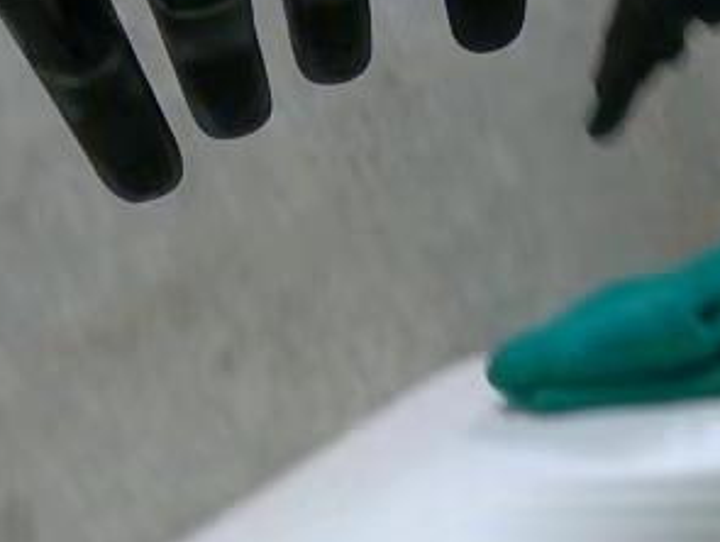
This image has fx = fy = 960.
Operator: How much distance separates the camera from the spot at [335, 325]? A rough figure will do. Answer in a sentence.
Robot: From the lens, the spot at [335, 325] is about 34 inches away.
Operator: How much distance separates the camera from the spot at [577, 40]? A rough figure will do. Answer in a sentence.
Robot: From the lens, the spot at [577, 40] is about 46 inches away.
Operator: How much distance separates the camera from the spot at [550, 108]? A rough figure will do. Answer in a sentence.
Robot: From the lens, the spot at [550, 108] is about 44 inches away.
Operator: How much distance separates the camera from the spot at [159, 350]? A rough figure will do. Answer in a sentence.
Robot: From the lens, the spot at [159, 350] is about 29 inches away.
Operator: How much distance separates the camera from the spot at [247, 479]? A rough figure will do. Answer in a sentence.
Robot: From the lens, the spot at [247, 479] is about 30 inches away.
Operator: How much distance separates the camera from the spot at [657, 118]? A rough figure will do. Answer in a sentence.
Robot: From the lens, the spot at [657, 118] is about 50 inches away.
